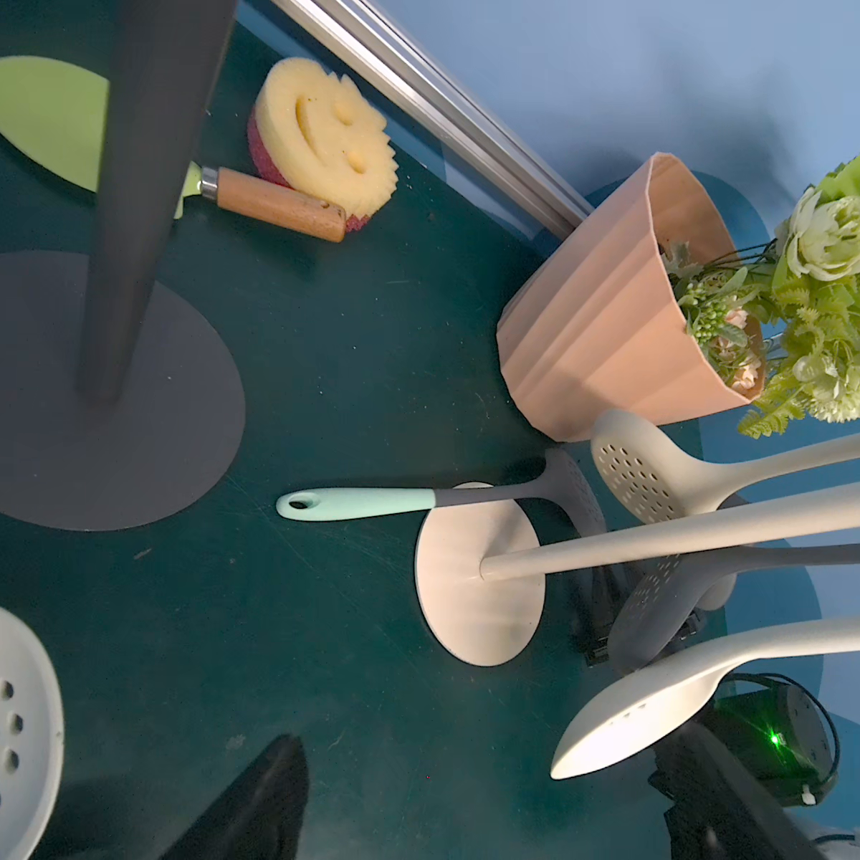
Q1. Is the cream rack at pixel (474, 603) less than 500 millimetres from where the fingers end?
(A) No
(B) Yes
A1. B

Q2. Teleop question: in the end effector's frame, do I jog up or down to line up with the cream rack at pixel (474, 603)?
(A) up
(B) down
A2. B

